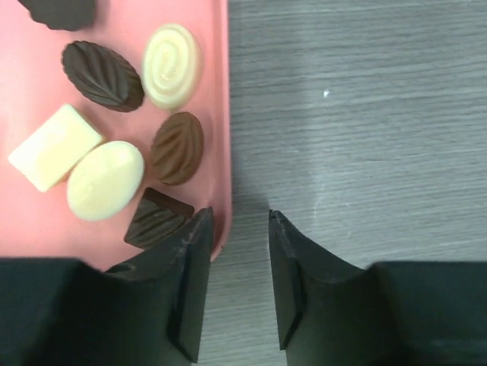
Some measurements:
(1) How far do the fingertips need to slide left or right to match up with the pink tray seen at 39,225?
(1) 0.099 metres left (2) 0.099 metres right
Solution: 1
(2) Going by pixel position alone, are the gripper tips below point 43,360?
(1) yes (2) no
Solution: 2
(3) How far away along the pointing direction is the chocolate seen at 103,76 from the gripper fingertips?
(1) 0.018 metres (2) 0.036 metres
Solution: 2
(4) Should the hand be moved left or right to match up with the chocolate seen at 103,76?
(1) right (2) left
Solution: 2
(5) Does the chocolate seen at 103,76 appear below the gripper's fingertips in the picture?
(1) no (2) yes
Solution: 1
